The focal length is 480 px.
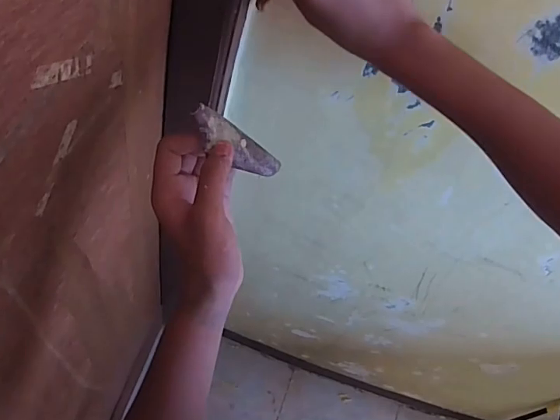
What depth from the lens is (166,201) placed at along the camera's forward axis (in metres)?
0.373

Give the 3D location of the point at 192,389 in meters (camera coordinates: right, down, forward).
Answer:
(-0.077, 0.156, 0.393)

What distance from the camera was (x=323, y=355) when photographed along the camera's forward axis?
133.3cm

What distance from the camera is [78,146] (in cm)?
40.2

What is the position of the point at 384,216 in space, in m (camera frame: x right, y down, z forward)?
(0.160, 0.011, 0.722)

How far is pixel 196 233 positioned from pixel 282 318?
0.891 meters

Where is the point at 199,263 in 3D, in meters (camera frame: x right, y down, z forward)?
(-0.063, 0.041, 0.368)

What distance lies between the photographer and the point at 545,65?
0.421m

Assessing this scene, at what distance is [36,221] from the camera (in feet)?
1.241

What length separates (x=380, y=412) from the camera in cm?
151.1

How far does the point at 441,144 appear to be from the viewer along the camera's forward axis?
567 millimetres

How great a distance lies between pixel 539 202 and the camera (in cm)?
36.5

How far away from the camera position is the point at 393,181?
64.9 centimetres
